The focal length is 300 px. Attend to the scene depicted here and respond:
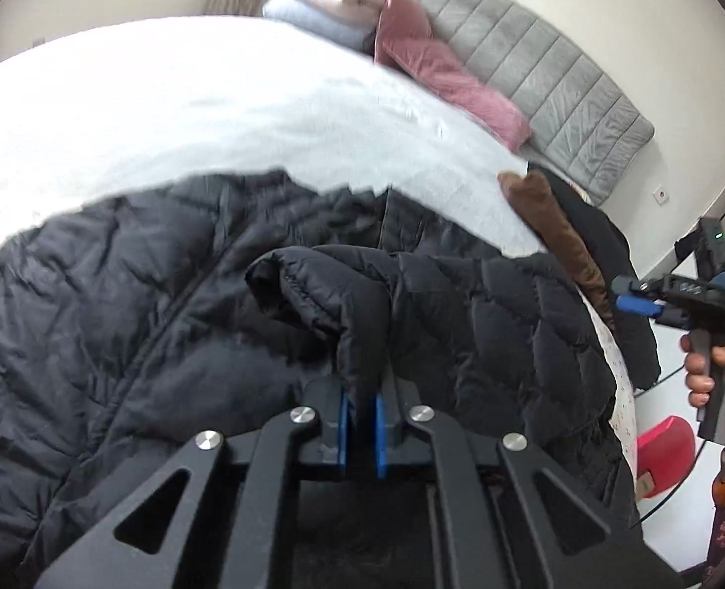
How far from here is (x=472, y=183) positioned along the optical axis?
1.661ft

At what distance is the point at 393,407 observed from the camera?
0.276 ft

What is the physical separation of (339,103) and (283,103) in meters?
0.13

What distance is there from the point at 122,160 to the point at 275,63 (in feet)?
1.60

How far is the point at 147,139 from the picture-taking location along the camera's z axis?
22.7 cm

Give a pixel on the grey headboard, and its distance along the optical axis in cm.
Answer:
(544,61), 89.6 cm

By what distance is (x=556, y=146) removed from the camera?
3.505ft

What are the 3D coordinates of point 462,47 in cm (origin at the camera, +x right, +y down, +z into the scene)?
(46.9, -114.8, 101.7)

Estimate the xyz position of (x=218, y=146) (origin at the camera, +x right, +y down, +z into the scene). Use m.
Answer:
(-0.152, -0.155, 0.269)

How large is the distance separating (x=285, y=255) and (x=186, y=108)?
0.32 metres

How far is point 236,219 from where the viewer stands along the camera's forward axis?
0.663 feet

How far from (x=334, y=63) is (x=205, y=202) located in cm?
77.4

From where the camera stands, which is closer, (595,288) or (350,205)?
(350,205)

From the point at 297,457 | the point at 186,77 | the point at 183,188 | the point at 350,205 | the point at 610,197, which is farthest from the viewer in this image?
the point at 610,197

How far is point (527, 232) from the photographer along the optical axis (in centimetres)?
49.0

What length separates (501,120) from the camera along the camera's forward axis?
90.0cm

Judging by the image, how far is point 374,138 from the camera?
435 millimetres

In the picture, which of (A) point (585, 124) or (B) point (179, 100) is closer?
(B) point (179, 100)
